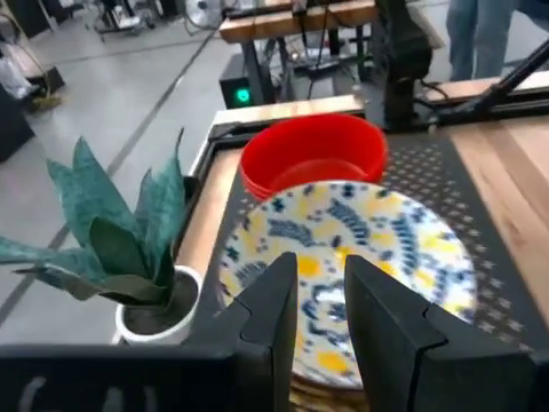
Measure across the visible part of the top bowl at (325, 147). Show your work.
Real span ≈ 12.3 cm
Opposite edges: (241, 164), (385, 142)
Span in pixels = sqrt((385 - 241)^2 + (164 - 142)^2) = 146 px
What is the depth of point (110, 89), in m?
3.905
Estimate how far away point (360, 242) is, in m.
0.227
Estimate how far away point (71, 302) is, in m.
1.731
